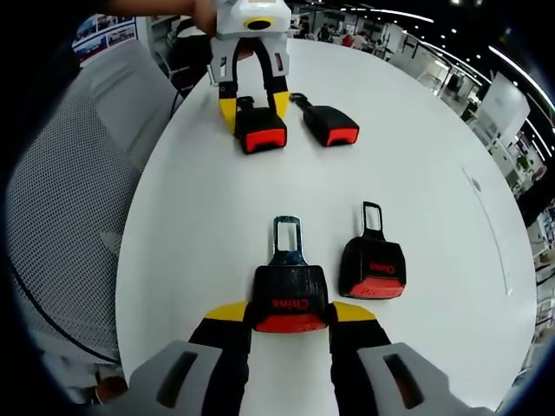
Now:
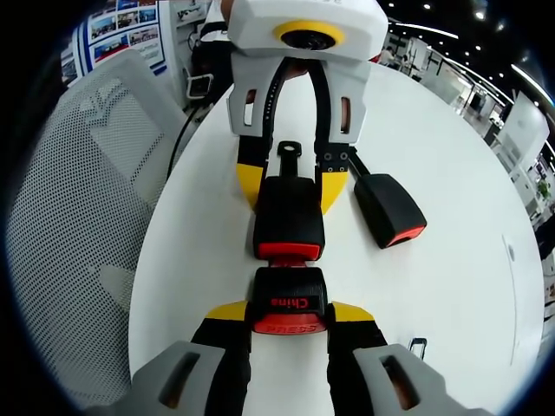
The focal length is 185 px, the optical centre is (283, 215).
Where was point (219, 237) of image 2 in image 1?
[205, 151]
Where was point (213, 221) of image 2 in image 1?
[200, 144]
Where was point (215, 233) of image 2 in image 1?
[202, 150]
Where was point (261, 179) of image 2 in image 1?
[235, 108]
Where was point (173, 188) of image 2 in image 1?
[169, 133]
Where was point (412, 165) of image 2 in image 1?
[359, 108]
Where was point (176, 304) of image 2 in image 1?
[169, 197]
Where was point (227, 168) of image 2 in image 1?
[210, 116]
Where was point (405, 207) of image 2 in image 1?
[340, 119]
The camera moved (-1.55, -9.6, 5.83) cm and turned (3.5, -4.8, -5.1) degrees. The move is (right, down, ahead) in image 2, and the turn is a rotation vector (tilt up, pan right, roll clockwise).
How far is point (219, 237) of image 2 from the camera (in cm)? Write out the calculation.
Same point in image 1: (205, 151)
Lens distortion: too large to triangulate
Estimated depth ≈ 16.2 cm
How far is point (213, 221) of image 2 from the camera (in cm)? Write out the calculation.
Same point in image 1: (200, 144)
Lens distortion: too large to triangulate
Estimated depth ≈ 17.1 cm
